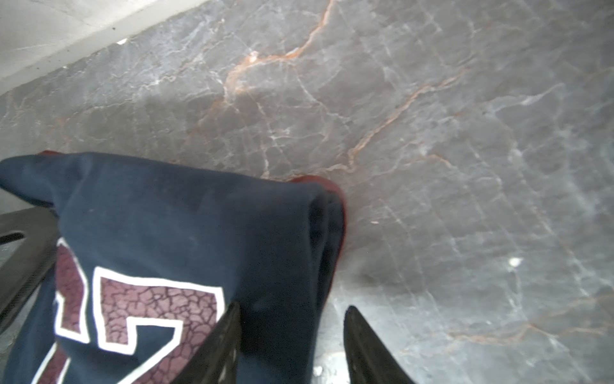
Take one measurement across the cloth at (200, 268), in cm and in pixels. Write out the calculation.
Physical size ≈ 14.6 cm
Edge pixels: (55, 268), (334, 268)
Apparent size = 334 − 55 = 279 px
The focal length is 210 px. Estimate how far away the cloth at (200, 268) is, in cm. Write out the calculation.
Depth = focal length × physical size / apparent size = 210 × 14.6 / 279 = 11.0 cm
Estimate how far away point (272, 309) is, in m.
0.090
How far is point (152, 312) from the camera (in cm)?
9.7
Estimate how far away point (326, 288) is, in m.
0.110
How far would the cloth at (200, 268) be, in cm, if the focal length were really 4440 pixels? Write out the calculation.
Depth = focal length × physical size / apparent size = 4440 × 14.6 / 279 = 232.3 cm
